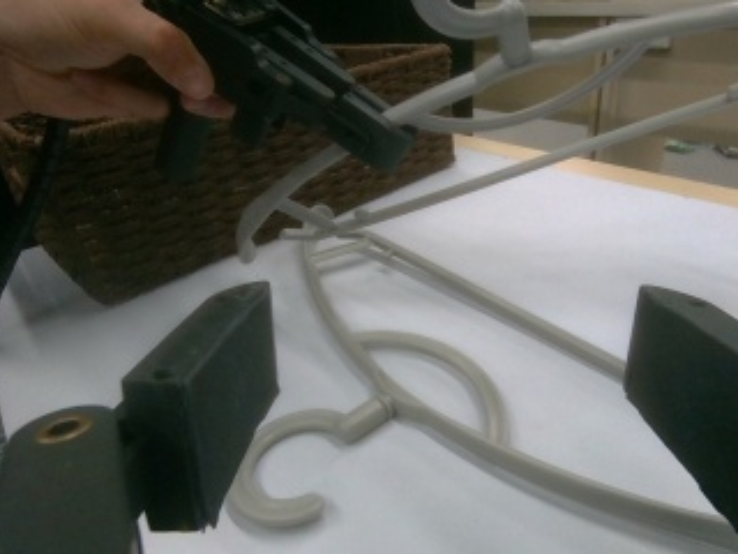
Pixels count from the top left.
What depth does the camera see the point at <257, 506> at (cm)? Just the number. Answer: 21.7
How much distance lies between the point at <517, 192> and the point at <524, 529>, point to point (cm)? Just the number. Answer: 34.3
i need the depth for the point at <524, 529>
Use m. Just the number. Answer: 0.193
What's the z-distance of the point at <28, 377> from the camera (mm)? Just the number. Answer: 323
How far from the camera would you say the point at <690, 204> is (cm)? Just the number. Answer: 41.2
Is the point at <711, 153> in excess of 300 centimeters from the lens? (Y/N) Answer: N
